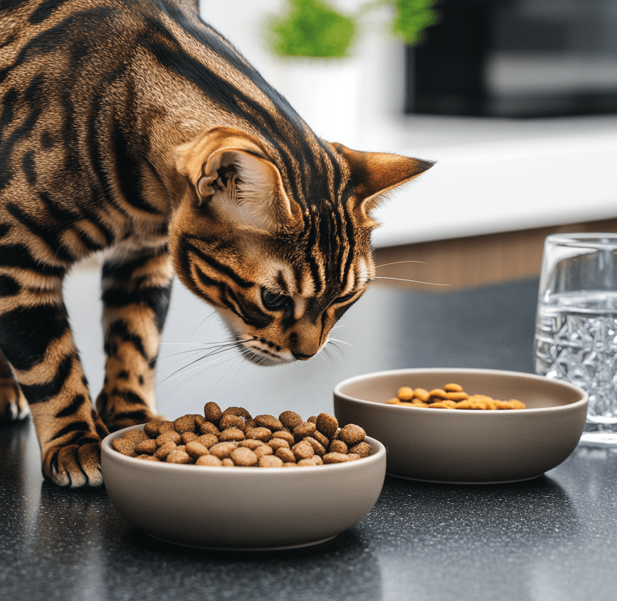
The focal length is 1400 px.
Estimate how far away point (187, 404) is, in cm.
103.0
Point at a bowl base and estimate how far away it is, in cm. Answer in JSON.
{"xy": [241, 548], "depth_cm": 71.9}
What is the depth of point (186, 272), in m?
0.933
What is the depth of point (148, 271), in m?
1.062
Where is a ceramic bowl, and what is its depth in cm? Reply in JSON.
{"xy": [243, 500], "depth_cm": 70.1}
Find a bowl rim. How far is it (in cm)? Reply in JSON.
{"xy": [236, 468], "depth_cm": 70.1}
